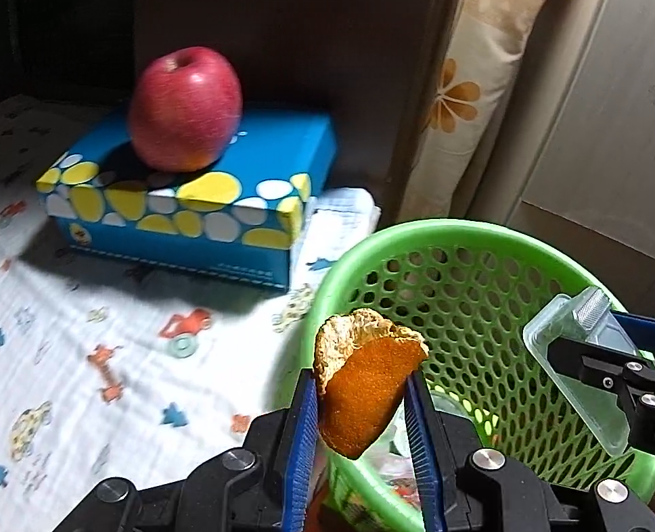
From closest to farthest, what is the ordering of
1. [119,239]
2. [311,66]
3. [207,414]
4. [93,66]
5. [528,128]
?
1. [207,414]
2. [119,239]
3. [311,66]
4. [93,66]
5. [528,128]

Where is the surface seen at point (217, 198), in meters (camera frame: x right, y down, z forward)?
(-0.072, -0.044, 0.265)

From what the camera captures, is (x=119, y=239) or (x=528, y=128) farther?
(x=528, y=128)

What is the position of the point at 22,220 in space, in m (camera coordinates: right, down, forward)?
(-0.331, -0.051, 0.361)

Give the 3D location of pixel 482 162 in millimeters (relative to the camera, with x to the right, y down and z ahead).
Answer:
(333, -228, 843)

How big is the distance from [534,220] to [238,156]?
1.721 ft

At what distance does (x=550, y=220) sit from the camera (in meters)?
0.62

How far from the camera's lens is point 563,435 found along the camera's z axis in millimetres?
316

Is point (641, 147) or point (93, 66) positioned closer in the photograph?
point (641, 147)

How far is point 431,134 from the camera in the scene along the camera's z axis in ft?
2.23

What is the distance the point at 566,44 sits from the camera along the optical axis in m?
0.48

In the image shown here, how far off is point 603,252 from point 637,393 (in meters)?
0.63

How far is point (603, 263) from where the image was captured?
2.077 feet

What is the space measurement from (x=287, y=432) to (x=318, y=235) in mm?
293

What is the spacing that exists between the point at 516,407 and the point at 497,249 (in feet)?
0.61

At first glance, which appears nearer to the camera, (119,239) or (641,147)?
(119,239)

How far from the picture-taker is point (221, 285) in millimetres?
323

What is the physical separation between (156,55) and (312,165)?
0.23 metres

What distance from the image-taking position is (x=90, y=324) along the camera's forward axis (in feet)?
0.94

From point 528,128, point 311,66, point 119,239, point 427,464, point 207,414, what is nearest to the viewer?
point 427,464

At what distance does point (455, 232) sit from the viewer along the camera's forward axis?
32.7cm

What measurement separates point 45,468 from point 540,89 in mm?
778

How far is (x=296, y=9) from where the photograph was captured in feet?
1.03
